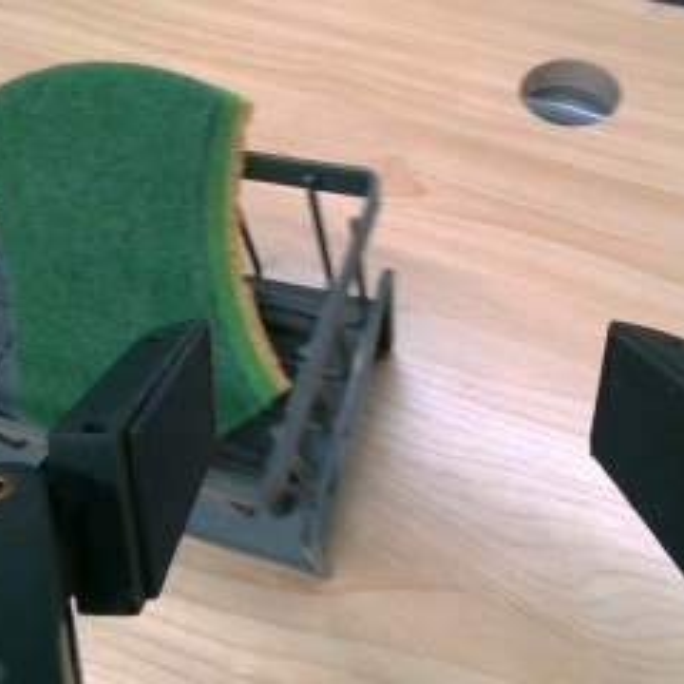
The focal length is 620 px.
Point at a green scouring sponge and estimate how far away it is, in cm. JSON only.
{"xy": [101, 143], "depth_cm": 15.3}
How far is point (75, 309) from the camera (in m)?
0.17
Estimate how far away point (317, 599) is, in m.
0.21
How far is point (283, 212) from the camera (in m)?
0.30
